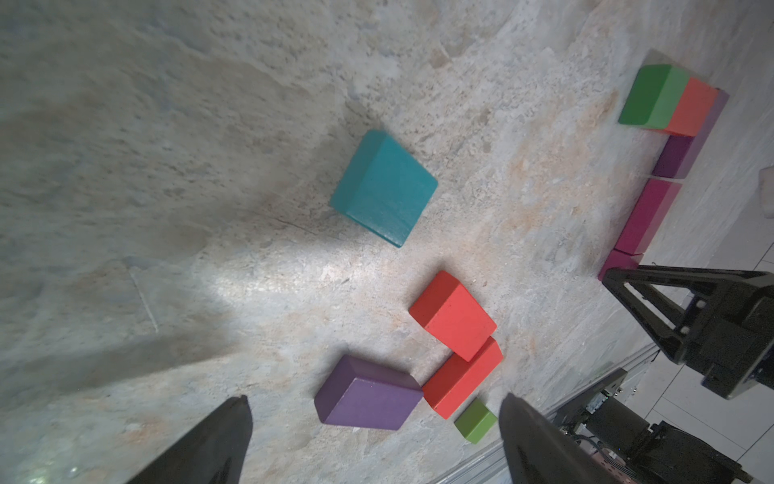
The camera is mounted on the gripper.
How should I move — left/right, up/down — so the gripper aims at the green square @ 649,96 in centimetres? Answer in JSON. Count right and down as positive. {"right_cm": 16.0, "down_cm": -9.4}
If we only count the gripper's forward direction, how far is the green square @ 649,96 from the fingertips in centimetres? Answer in JSON. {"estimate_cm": 11.9}
Which of these is nearer to the robot's fingertips: the red square @ 691,108 or the teal block @ 383,189? Answer in JSON. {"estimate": "teal block"}
Compute the lateral displacement of the purple stem block @ 679,155 from the center of the fingertips. In centimetres, please. Answer in JSON. Positive means right. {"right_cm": 23.8}
Tell me how much farther the gripper must advance to line up with the purple stem block @ 679,155. In centimetres, please. Answer in JSON. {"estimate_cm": 16.0}
